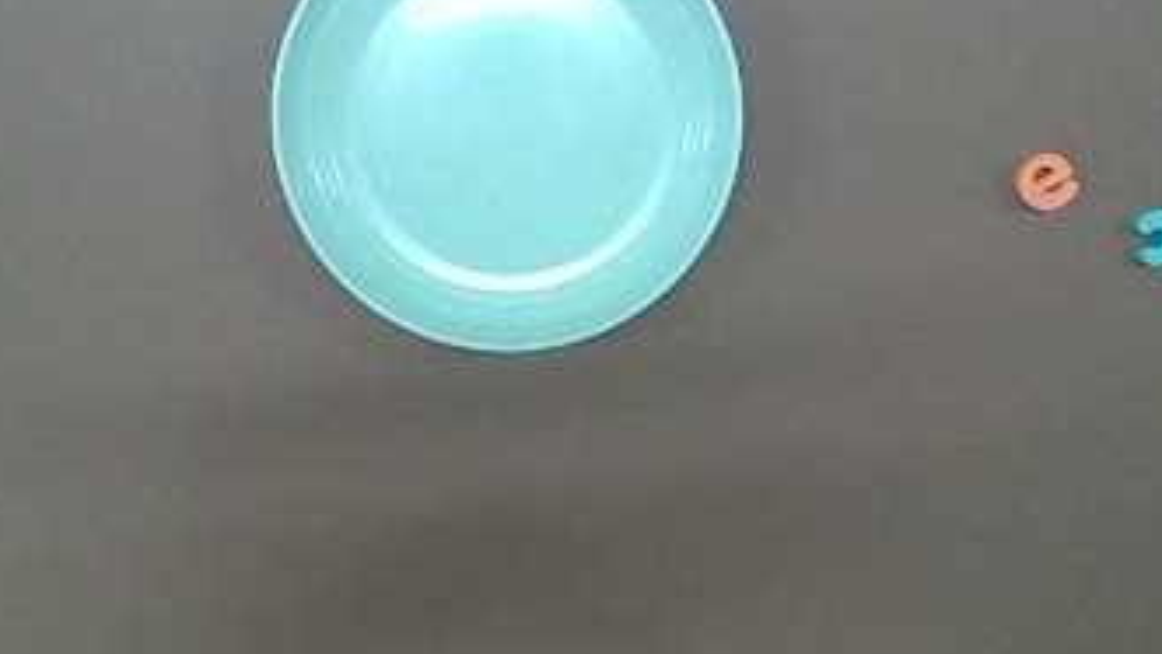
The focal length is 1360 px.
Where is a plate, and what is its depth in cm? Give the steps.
Pixel: (509, 103)
Opposite edges: (274, 117), (740, 117)
Size in pixels = 740 − 274 = 466 px
Actual size ≈ 19.6 cm
Distance = focal length × actual size / size in pixels = 1360 × 19.6 / 466 = 57.2 cm
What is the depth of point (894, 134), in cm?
60.1
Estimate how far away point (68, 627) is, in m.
0.617
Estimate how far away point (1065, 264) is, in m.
0.611
